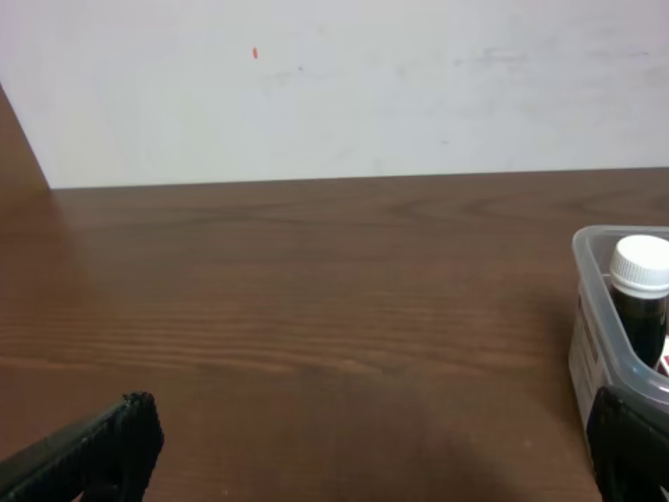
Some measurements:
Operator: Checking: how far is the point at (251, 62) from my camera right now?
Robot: ~55.3 centimeters.
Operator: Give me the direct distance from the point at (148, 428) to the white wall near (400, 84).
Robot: ~51.9 centimeters.
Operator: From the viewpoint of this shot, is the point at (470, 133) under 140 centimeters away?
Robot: Yes.
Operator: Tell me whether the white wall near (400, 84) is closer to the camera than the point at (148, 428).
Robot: No.
